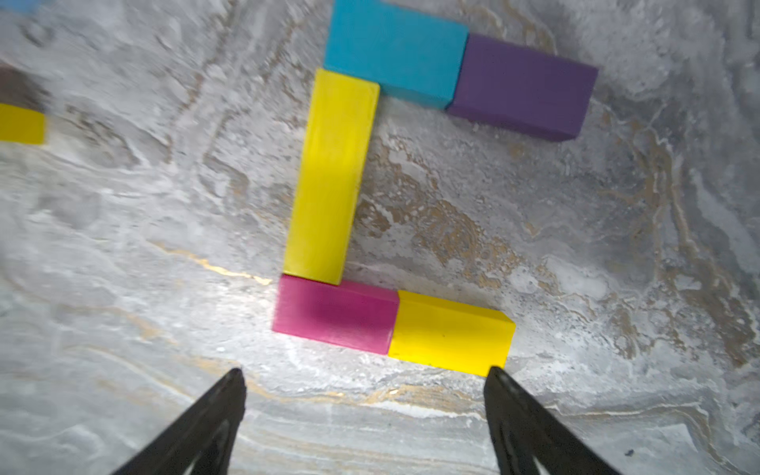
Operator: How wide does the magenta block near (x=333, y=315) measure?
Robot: 30mm
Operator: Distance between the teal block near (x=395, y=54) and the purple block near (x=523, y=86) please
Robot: 60mm
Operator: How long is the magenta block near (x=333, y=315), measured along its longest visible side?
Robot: 59mm
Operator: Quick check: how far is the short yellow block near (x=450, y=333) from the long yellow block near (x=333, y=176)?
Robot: 93mm
